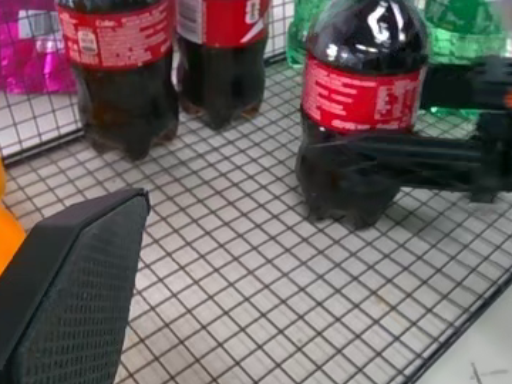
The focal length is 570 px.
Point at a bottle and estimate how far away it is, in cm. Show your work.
Location: (360, 84)
Edges: (307, 61), (420, 83)
Span in the image = √((420 − 307)² + (83 − 61)²) = 115 px
Actual span ≈ 5.5 cm
Distance from the camera = focal length × actual span / span in the image = 570 × 5.5 / 115 = 27.3 cm
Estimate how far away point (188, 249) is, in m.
0.29
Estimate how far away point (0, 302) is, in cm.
6.6
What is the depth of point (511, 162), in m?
0.25
